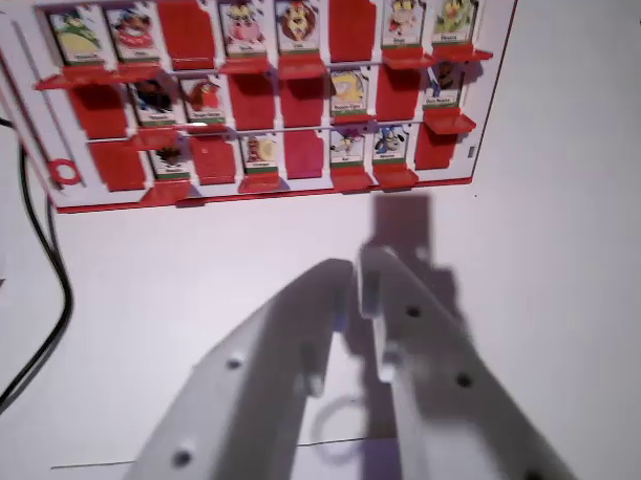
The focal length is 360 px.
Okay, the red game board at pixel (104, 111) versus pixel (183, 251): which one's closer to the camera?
The red game board at pixel (104, 111)
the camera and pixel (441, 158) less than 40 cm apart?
Yes
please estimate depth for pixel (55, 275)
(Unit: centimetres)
Roughly 26.3 cm
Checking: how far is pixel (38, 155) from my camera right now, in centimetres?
Roughly 23.3 cm
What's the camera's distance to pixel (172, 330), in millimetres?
Roughly 262 mm
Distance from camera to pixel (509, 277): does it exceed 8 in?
Yes
